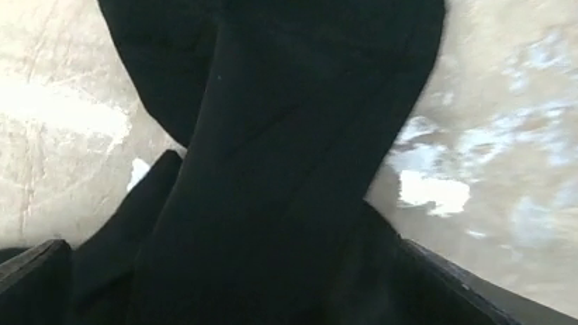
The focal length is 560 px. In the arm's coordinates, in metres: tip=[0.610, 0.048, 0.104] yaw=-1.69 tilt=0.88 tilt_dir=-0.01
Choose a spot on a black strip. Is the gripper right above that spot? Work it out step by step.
Black strip: at (265, 163)
Going straight down, the gripper lands at: (248, 234)
Gap right in the picture ≈ 0.005 m
Gap up in the picture ≈ 0.026 m
Picture right, in the arm's axes = (cos(yaw), sin(yaw)) = (cos(-1.69), sin(-1.69)) = (-0.119, -0.993)
Picture up, in the arm's axes = (-sin(yaw), cos(yaw)) = (0.993, -0.119)
Move = gap right × picture right + gap up × picture up = 0.005 × (-0.119, -0.993) + 0.026 × (0.993, -0.119) = (0.025, -0.008) m
Target = tip + move = (0.610, 0.048) + (0.025, -0.008) = (0.635, 0.040) m
Length of the move = √(0.025² + (-0.008)²) = 0.026 m
Lined up (within 0.02 m)? 0.026 ≥ 0.02, so no
